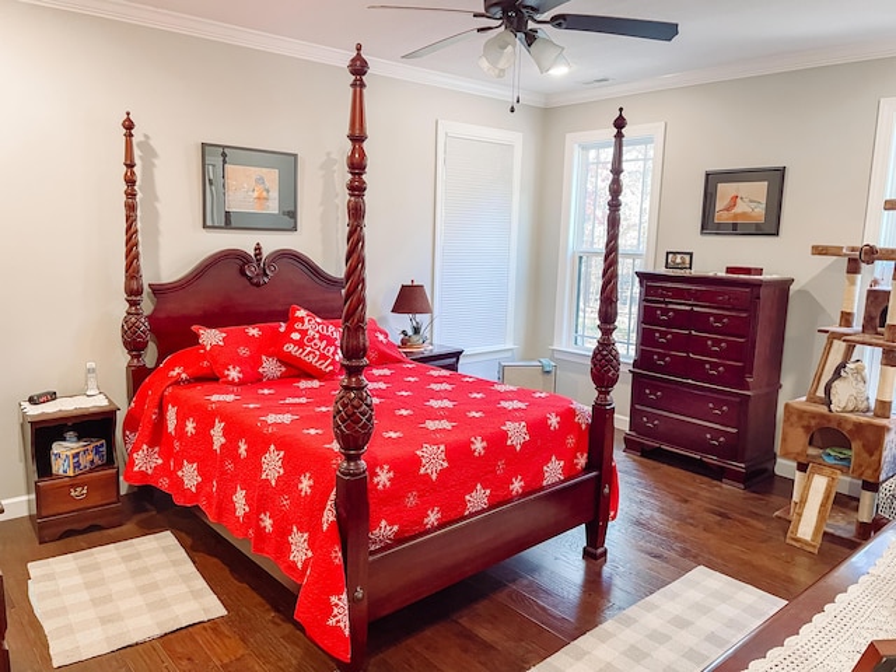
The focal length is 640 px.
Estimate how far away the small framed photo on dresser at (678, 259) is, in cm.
480.9
